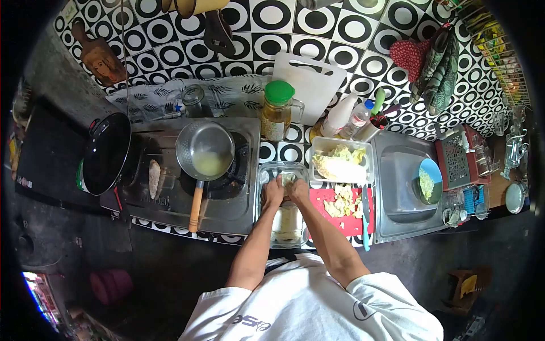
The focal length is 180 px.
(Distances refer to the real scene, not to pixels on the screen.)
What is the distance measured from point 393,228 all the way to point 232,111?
0.842 metres

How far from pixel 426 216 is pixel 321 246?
0.778m

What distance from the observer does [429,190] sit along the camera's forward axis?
0.550 metres

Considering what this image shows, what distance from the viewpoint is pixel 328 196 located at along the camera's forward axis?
624 mm

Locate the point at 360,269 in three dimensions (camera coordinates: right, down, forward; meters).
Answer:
(0.170, 0.192, 0.271)

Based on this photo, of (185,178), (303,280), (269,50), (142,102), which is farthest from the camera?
(142,102)

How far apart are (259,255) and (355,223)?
1.327ft

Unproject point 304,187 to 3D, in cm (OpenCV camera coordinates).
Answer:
(9.7, 5.2, 54.6)

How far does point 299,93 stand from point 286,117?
0.298ft

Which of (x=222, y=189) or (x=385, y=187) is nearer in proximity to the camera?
(x=222, y=189)

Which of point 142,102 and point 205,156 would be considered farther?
point 142,102

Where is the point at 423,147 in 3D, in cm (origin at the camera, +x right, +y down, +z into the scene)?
(83.8, -13.1, 70.4)

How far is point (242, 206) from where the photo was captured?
1.631 ft

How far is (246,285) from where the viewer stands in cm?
28.9

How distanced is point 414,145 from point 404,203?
361 millimetres

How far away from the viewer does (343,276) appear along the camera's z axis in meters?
0.282

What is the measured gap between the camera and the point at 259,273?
33.1 cm

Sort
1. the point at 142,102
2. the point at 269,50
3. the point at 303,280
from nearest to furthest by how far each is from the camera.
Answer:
the point at 303,280 → the point at 269,50 → the point at 142,102

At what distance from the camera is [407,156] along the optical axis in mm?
625

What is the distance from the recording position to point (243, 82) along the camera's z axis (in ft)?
1.655

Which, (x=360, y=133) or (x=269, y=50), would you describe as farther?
(x=360, y=133)

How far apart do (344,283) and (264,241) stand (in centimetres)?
21.7

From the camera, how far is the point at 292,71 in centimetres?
42.5
